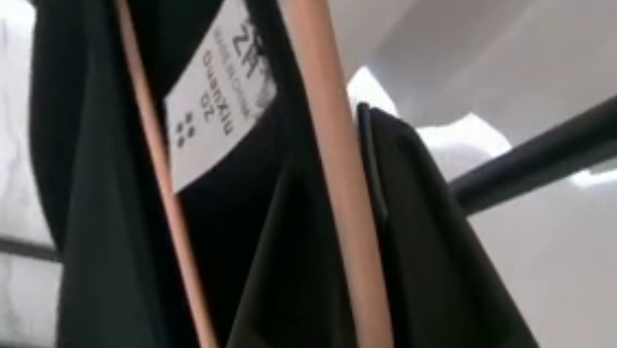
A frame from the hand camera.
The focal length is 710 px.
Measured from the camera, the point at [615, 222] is 1.4 m away.
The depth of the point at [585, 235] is 1.3 m.
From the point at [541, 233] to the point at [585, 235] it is 0.1 m.
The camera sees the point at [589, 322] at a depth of 1.3 m.
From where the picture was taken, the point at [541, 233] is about 1.3 m away.
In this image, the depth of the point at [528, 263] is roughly 1.3 m.
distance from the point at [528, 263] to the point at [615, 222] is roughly 0.2 m
